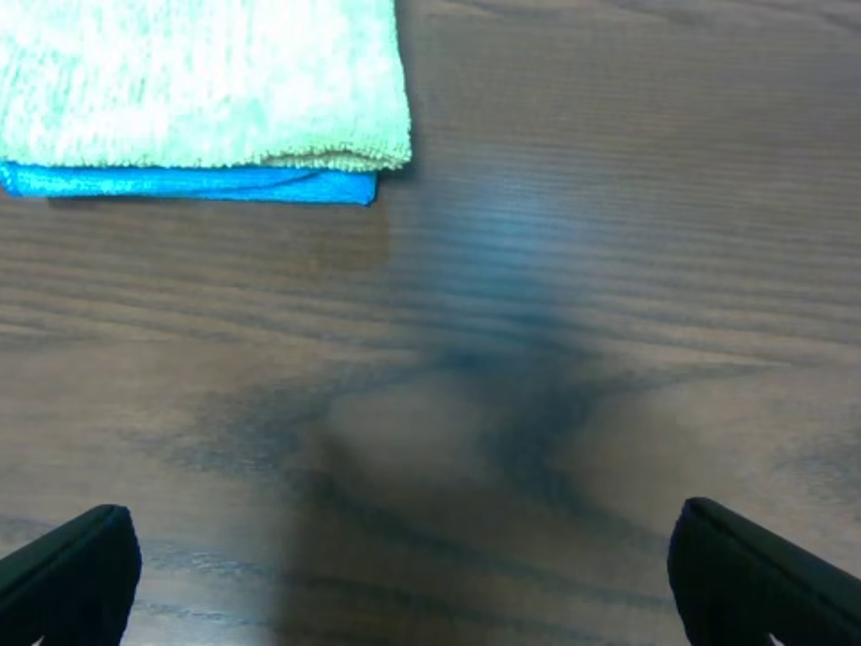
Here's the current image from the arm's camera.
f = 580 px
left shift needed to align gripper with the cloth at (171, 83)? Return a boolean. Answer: true
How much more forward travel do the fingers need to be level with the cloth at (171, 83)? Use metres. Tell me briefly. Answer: Estimated 0.152 m.
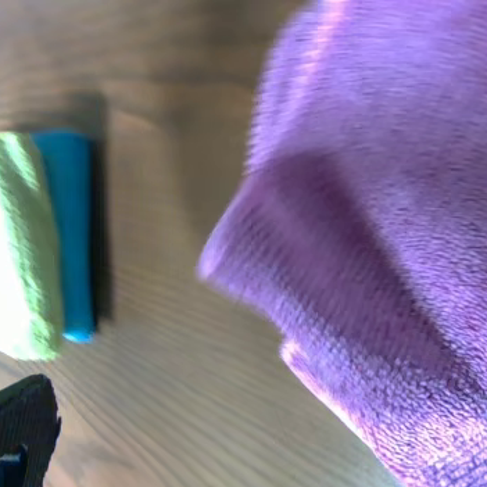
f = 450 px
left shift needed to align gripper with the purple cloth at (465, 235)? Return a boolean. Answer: false
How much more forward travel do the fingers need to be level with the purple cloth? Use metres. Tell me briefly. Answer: Estimated 0.025 m.
